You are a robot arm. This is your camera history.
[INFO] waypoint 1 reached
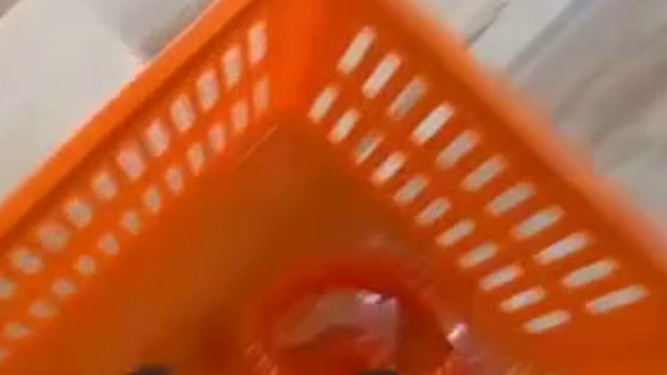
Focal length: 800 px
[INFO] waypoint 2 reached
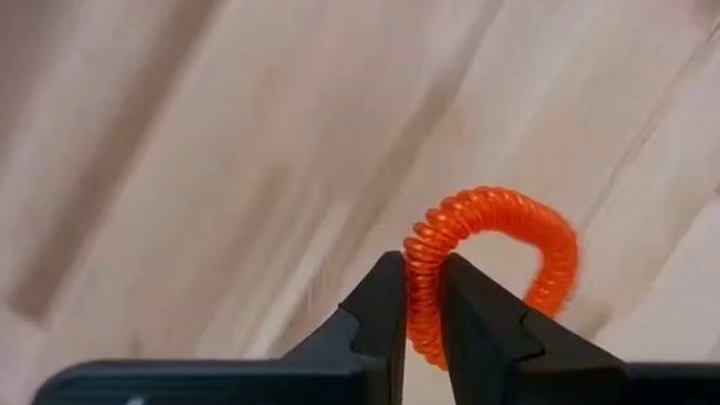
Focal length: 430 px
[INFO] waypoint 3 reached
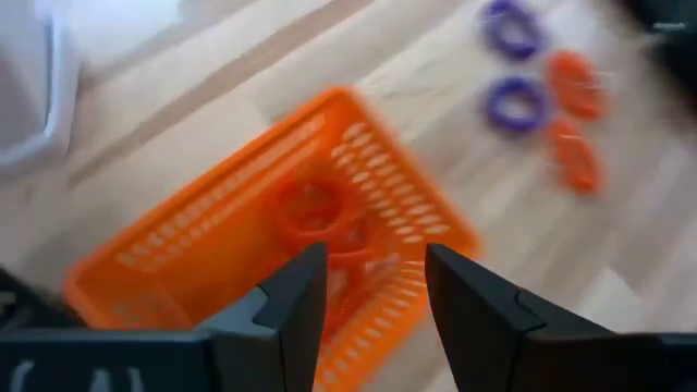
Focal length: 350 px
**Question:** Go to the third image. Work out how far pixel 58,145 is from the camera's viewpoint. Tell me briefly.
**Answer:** Around 18.3 centimeters.

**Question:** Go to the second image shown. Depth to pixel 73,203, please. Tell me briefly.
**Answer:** Maybe 18.5 centimeters.

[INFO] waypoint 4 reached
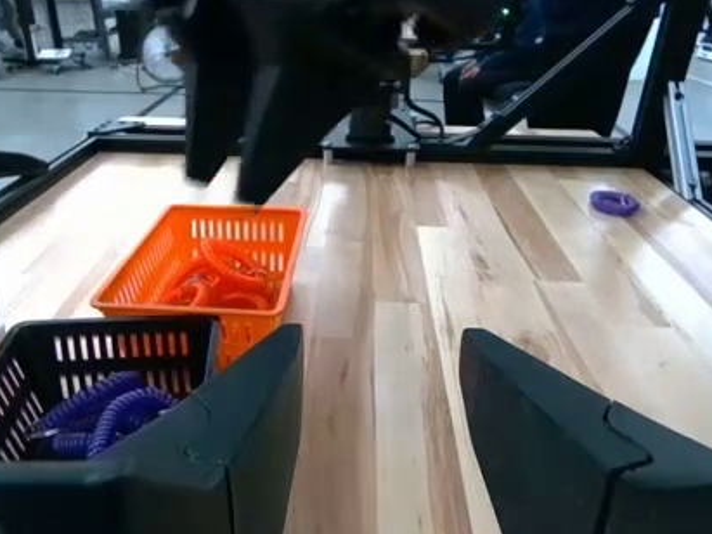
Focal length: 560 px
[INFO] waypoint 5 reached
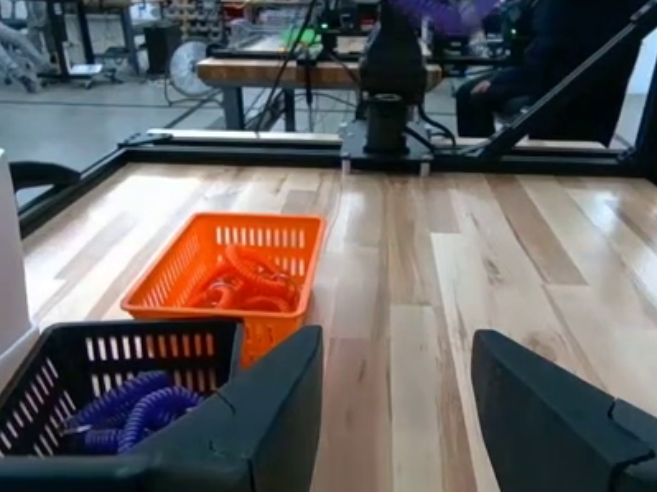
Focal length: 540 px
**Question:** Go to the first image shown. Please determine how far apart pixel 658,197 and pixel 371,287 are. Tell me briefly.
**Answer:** About 7.8 centimeters apart.

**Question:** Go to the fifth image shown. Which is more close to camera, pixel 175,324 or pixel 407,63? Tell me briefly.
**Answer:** Going with pixel 175,324.

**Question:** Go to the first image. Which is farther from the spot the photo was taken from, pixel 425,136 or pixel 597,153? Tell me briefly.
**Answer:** My answer is pixel 597,153.

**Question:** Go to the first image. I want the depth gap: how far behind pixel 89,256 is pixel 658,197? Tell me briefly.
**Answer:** 4.3 centimeters more distance.

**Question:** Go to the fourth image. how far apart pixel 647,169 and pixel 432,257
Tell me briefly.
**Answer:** Somewhere around 39.6 centimeters.

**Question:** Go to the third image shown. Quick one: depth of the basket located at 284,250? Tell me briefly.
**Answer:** About 20.1 centimeters.

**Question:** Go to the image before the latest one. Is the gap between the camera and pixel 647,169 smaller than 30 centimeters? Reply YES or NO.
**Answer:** NO.

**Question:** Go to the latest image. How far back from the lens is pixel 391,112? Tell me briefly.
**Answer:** Close to 70.8 centimeters.

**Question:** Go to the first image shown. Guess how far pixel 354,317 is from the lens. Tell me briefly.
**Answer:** I'd say 18.6 centimeters.

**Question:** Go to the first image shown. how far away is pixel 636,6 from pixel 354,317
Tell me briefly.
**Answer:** ~10.8 centimeters

